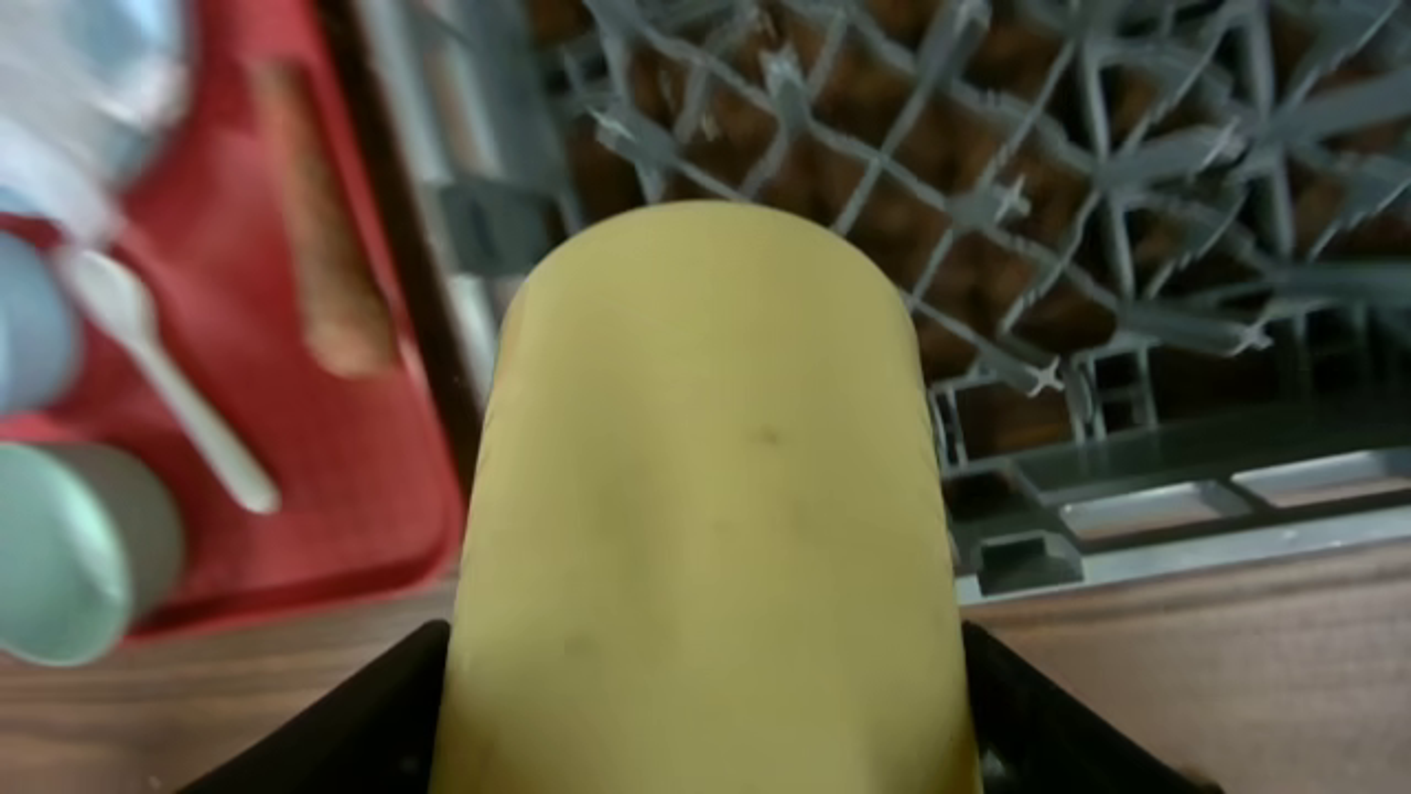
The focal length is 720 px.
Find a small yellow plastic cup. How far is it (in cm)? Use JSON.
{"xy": [706, 442], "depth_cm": 7.8}
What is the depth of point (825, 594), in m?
0.073
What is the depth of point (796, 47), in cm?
28.4
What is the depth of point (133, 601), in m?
0.359
